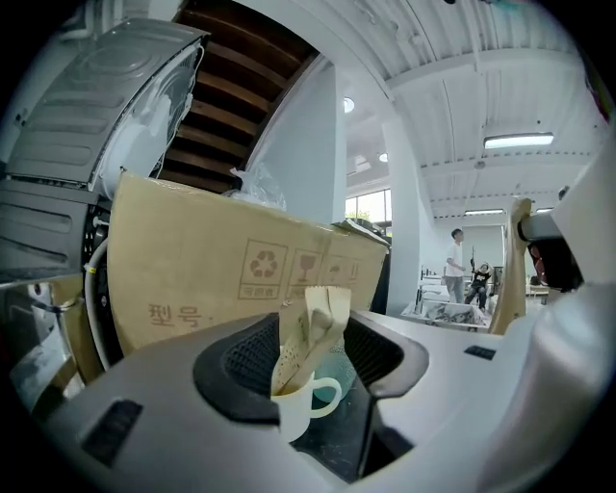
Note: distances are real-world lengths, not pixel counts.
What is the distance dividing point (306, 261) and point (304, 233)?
0.129 feet

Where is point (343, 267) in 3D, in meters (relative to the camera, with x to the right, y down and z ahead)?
(0.061, 0.041, 0.254)

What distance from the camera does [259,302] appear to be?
0.167 meters

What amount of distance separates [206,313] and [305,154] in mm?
957

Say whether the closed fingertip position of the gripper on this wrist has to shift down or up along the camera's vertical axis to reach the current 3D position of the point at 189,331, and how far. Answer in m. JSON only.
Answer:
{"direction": "down", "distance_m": 0.044}

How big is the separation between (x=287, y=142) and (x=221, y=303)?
130.7 cm

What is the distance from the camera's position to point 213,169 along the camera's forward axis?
1354 millimetres

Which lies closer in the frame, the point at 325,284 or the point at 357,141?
the point at 325,284

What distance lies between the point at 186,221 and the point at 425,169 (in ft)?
11.698

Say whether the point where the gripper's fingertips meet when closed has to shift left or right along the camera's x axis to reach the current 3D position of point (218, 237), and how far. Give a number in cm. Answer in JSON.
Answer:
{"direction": "left", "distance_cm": 9.9}

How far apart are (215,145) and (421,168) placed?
345.7 centimetres

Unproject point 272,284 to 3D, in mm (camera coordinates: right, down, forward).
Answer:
(-45, 51, 176)

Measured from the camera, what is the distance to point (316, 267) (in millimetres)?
214

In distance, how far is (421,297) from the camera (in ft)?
2.368

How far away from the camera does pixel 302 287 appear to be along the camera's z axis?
0.204 meters

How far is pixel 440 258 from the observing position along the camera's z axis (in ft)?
14.324

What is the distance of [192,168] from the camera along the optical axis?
1270mm

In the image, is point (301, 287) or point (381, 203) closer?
point (301, 287)

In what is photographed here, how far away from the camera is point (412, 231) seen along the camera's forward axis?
106.6 centimetres

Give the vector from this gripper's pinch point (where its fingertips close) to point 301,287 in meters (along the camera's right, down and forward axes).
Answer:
(-0.018, 0.008, 0.093)

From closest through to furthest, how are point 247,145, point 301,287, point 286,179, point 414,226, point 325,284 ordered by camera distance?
point 301,287 → point 325,284 → point 286,179 → point 414,226 → point 247,145

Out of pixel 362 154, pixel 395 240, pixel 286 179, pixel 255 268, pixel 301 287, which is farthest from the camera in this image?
pixel 362 154

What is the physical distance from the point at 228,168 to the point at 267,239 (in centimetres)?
180.5

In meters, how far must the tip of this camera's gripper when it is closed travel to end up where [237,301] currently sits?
0.100

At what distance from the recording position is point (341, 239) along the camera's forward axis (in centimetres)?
23.9

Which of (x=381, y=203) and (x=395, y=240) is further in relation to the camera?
(x=381, y=203)

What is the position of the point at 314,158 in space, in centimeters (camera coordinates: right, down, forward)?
(3.0, -49.2, 76.1)
